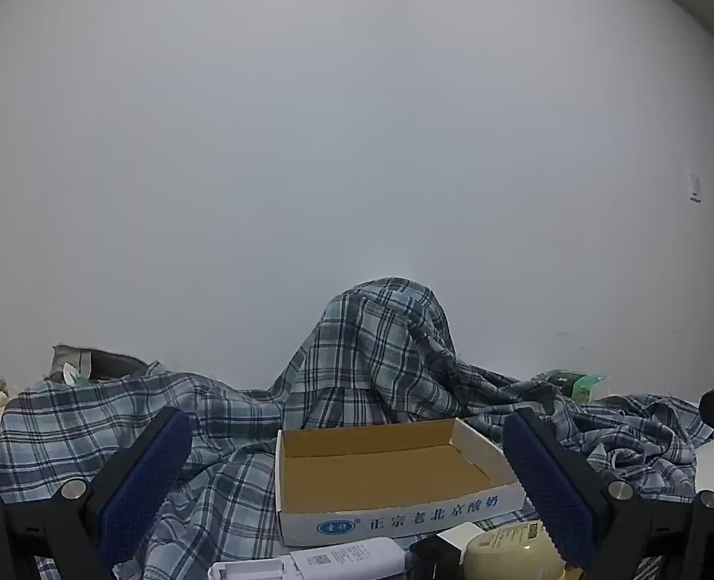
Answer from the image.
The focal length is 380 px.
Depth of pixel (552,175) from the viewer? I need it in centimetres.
approximately 71.7 centimetres
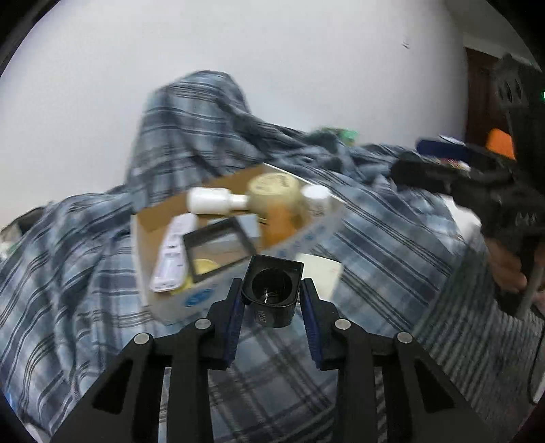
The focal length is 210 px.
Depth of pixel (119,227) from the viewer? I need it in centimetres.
approximately 27.7 centimetres
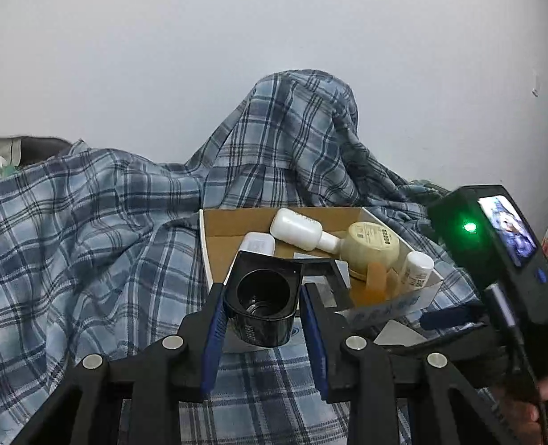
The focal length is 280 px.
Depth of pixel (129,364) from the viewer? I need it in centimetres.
approximately 6.7 centimetres
